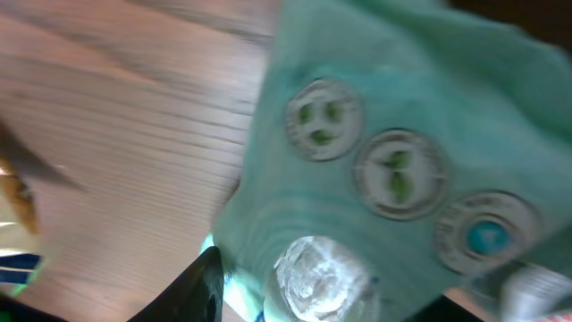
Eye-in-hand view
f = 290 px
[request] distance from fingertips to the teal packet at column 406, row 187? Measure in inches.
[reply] 2.0in
